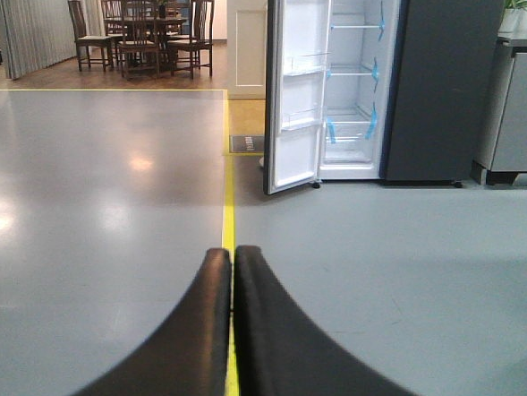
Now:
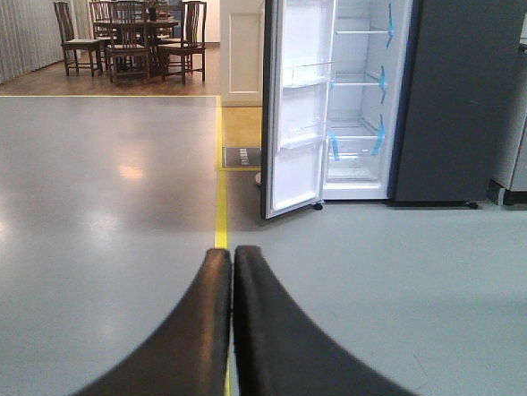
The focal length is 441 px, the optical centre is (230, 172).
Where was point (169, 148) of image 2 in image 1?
[179, 136]
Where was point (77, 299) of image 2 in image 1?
[104, 257]
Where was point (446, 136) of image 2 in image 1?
[432, 121]
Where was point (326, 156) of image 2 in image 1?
[323, 138]
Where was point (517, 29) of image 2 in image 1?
[495, 24]
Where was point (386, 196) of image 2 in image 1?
[378, 176]
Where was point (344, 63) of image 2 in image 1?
[340, 55]
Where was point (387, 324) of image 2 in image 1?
[371, 277]
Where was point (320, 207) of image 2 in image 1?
[318, 186]
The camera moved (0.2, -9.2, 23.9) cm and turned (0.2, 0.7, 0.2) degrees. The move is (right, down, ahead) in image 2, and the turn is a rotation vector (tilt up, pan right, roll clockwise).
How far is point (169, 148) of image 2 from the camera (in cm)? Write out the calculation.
Same point in image 1: (179, 136)
Lens distortion: small
Corrected for the turn = (179, 136) rotated by (-0.2, -0.7, -0.2) degrees = (173, 138)
Shift in y = 138 - 148 = -10 px
Pixels from centre = 138 - 172 = -34 px
Depth = (focal length * move down - pixels from centre * move ahead) / shift = (441 * (-9.2) - (-34) * 23.9) / (-10) = (-4057.2 - (-812.6)) / (-10) = -3244.6 / (-10) = 324.5 cm
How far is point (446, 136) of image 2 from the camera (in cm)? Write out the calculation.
Same point in image 1: (432, 121)
Lens distortion: small
Corrected for the turn = (432, 121) rotated by (-0.2, -0.7, -0.2) degrees = (425, 122)
Shift in x = 425 - 446 = -21 px
Pixels from centre = 425 - 230 = 195 px
Depth = (focal length * move right - pixels from centre * move ahead) / shift = (441 * 0.2 - 195 * 23.9) / (-21) = (88.2 - 4660.5) / (-21) = -4572.3 / (-21) = 217.7 cm
